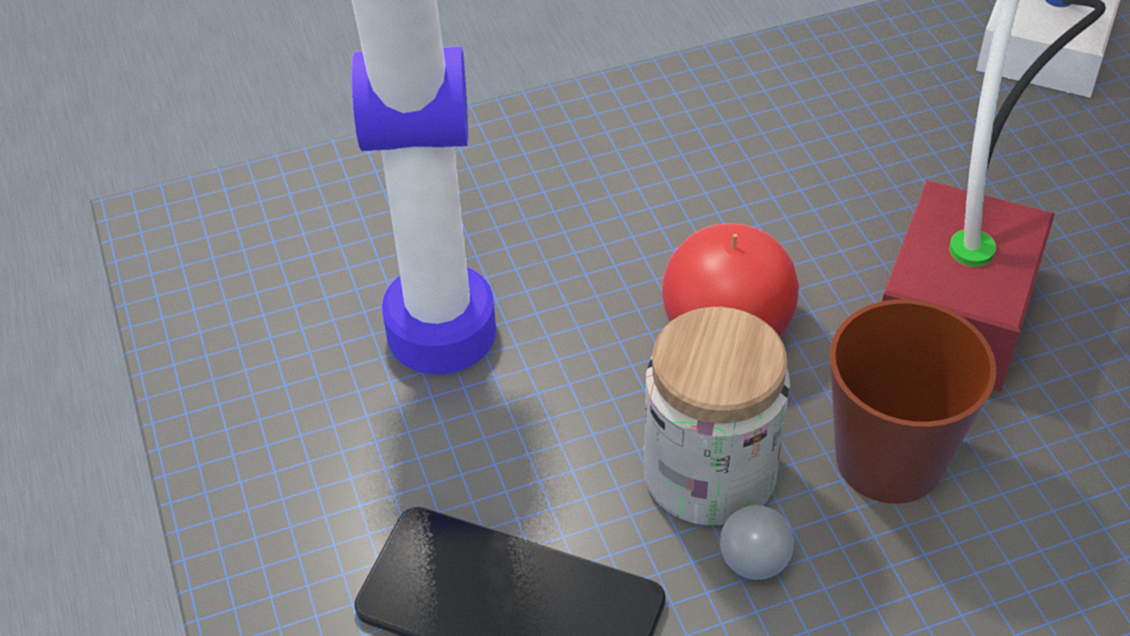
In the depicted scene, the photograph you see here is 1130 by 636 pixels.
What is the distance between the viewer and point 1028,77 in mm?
907

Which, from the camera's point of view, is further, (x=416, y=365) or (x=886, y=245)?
(x=886, y=245)

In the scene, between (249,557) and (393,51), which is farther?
(249,557)

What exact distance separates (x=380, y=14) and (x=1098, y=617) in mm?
490

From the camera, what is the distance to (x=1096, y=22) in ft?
3.542

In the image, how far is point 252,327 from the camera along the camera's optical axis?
965 mm

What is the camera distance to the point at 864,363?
0.869 metres

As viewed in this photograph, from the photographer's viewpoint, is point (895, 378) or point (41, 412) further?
point (41, 412)

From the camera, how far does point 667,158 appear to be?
1.058 meters

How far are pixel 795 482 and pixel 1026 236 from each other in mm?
209

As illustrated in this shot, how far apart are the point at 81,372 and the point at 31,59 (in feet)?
2.237

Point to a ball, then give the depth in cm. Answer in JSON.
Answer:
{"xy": [757, 542], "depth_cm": 80.9}

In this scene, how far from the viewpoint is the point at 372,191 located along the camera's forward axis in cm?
104.3

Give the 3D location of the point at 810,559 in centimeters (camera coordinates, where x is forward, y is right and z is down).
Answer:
(84.4, 13.6, 13.4)

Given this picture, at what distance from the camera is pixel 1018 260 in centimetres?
90.7

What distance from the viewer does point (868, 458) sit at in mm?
835

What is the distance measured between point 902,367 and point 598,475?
0.610 feet

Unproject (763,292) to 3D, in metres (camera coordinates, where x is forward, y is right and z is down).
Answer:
(0.887, 0.115, -0.015)

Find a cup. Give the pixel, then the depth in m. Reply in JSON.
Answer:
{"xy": [906, 383], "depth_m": 0.883}
